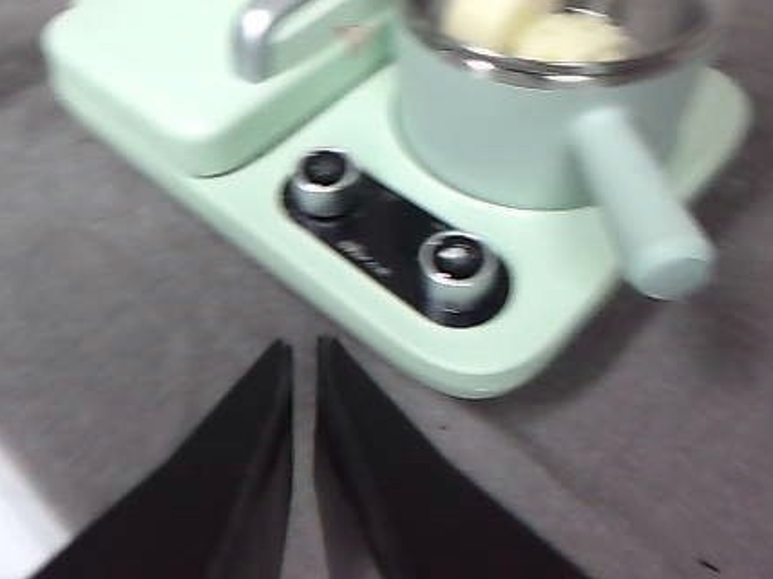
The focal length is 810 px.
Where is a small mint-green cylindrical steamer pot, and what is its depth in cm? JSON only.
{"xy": [516, 123], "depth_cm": 36.8}
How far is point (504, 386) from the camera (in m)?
0.356
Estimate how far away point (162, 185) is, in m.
0.476
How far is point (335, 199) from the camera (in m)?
0.405
